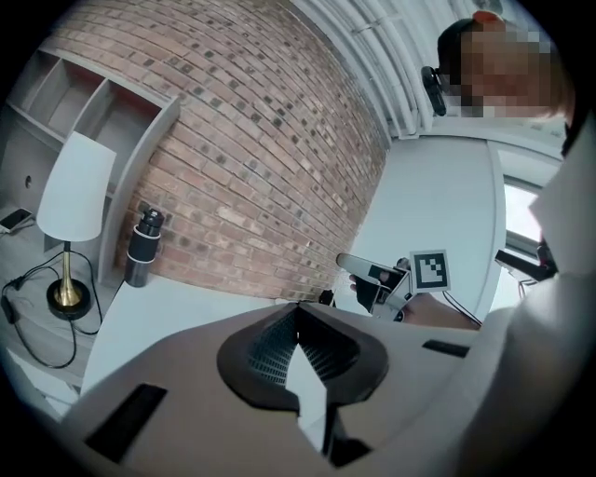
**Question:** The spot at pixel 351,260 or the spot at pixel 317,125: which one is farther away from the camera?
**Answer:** spot at pixel 317,125

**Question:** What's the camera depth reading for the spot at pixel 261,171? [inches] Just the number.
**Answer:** 22.5

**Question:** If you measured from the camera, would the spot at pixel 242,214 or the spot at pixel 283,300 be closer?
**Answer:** spot at pixel 242,214

